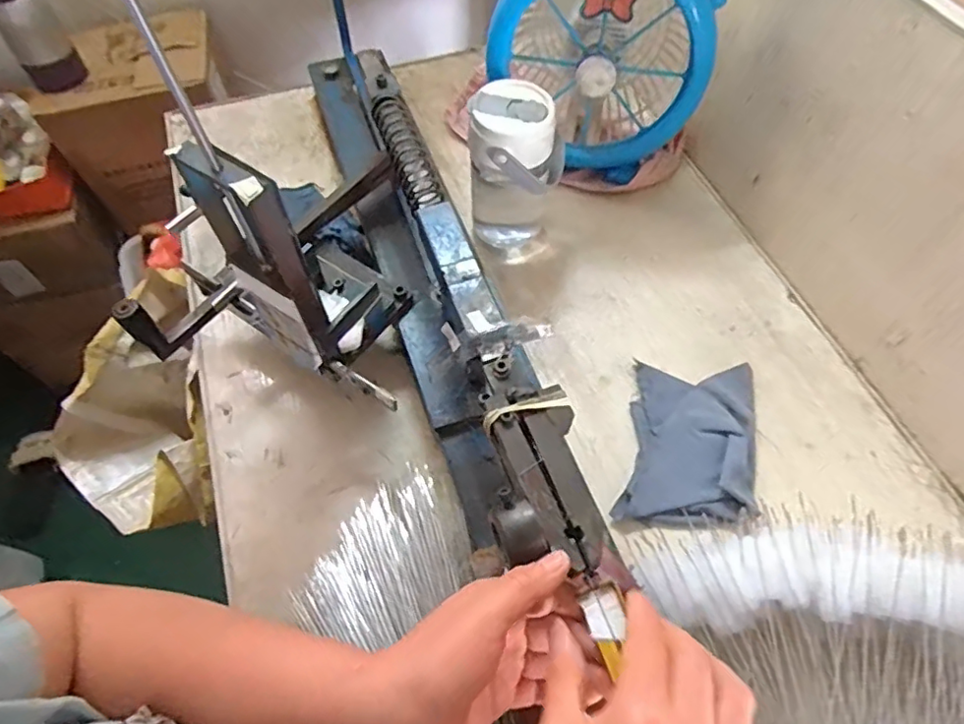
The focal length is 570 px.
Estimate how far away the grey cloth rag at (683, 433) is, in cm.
51.5
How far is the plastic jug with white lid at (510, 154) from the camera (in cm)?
57.9
